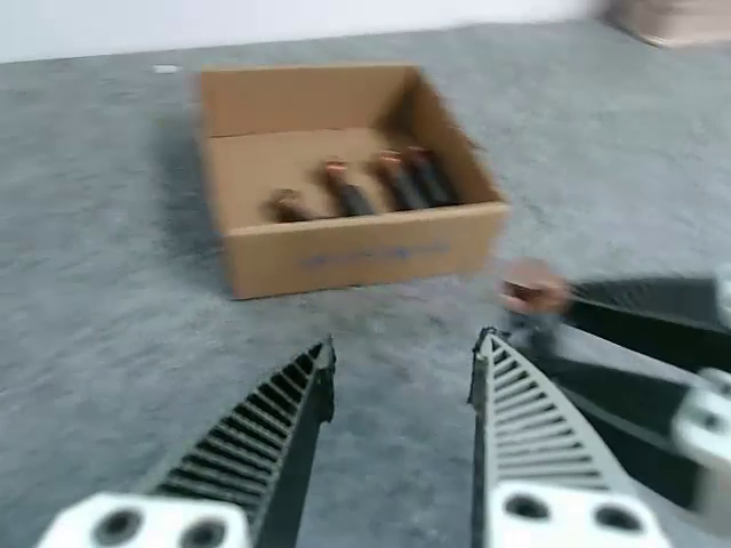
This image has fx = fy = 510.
<question>What distance is the box located at x=344, y=257 from the camera at? (in centimetres)</question>
<answer>27.3 cm</answer>
<question>Tell me whether the held bolt located at x=528, y=291 is closer to the camera than the spot at x=166, y=163.</question>
<answer>yes</answer>
<question>Please report the distance between the lens and the spot at x=39, y=349. (in centimetres)</question>
<answer>25.0 cm</answer>
<question>What's the 3D distance the held bolt located at x=528, y=291 to the box located at x=344, y=257? (in centimetres)</question>
<answer>13.1 cm</answer>
<question>Is it the case that the spot at x=73, y=270 is closer to the camera than the spot at x=580, y=136?</question>
<answer>yes</answer>
<question>From this vantage point, how far off is the spot at x=364, y=380? (in centimetres)</question>
<answer>25.9 cm</answer>
<question>Work out how far the spot at x=328, y=380 is from the camera's viewpoint. (in centimetres)</question>
<answer>12.1 cm</answer>
<question>what is distance of the spot at x=659, y=154 to the camera
(in centimetres)</question>
<answer>41.7 cm</answer>
